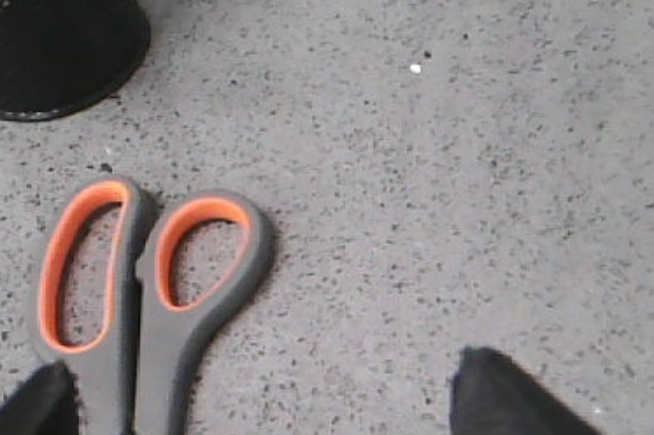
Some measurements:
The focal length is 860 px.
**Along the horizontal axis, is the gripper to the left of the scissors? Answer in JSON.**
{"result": false}

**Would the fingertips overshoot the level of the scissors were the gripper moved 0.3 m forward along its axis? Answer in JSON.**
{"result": true}

